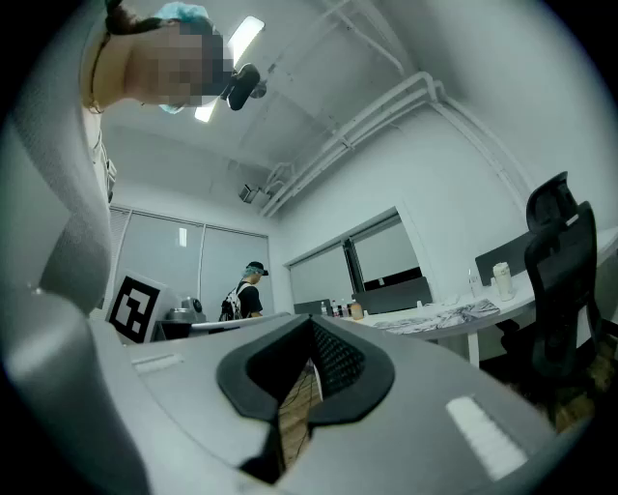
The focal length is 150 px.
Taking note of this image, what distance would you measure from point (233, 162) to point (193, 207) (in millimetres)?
1293

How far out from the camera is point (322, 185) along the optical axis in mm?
2253

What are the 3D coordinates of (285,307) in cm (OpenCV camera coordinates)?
(-48.4, 111.9, 242.7)

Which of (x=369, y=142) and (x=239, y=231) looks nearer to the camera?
(x=369, y=142)

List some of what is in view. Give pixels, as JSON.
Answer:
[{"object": "grey-and-white patterned rectangular desk mat", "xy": [455, 313]}]

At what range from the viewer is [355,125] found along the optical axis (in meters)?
1.386

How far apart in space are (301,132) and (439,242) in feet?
8.289

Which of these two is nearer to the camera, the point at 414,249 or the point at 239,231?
the point at 414,249

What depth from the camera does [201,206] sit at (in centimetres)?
205.1

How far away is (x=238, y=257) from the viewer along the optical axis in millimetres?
2221

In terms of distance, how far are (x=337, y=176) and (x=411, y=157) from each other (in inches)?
41.30

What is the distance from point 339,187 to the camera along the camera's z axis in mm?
1980

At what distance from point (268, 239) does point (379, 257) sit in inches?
78.48

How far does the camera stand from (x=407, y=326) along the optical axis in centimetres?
72.0

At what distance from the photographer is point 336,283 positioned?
1.974 meters

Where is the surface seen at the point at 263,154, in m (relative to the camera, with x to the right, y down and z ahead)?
(-0.926, -1.689, 2.385)

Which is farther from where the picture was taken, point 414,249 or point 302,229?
point 302,229

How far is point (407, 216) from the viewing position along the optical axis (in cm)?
128.5
